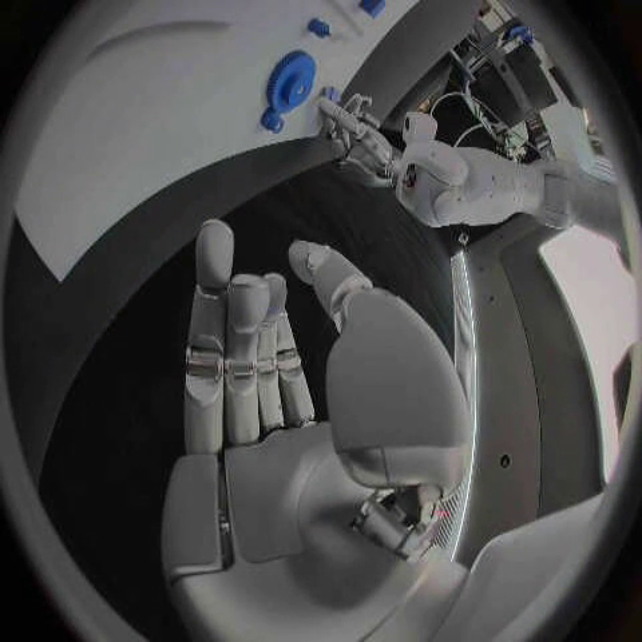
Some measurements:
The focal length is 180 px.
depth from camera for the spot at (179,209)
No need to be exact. 15 centimeters
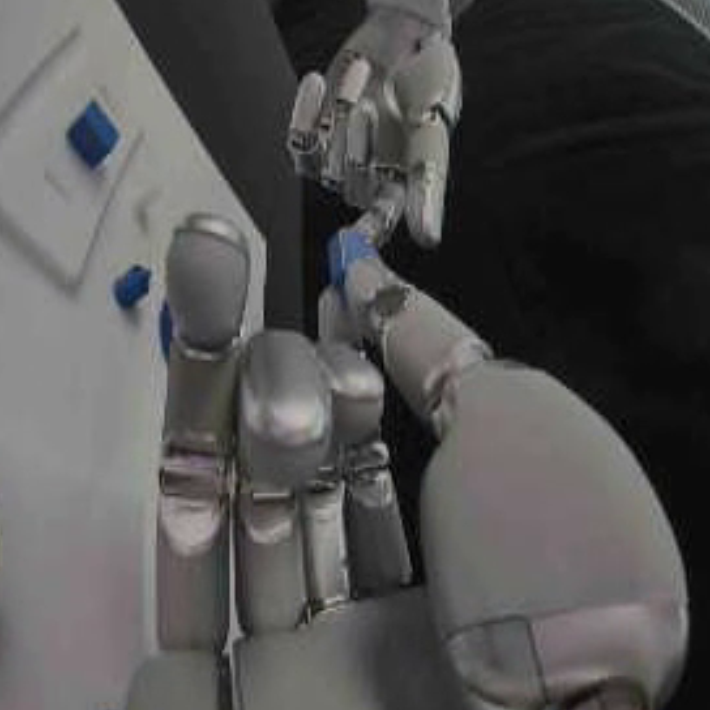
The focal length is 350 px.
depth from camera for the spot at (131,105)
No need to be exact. 18 centimeters
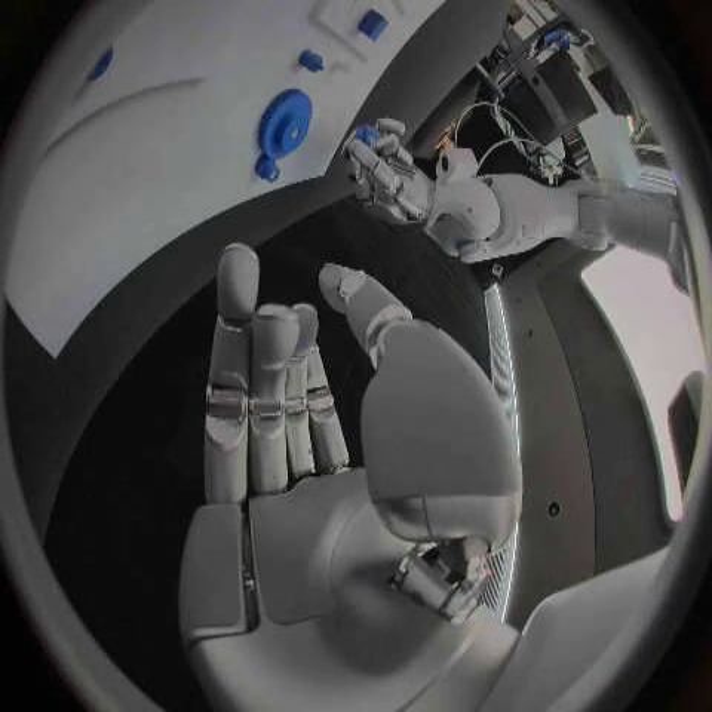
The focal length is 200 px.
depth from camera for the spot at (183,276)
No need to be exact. 17 centimeters
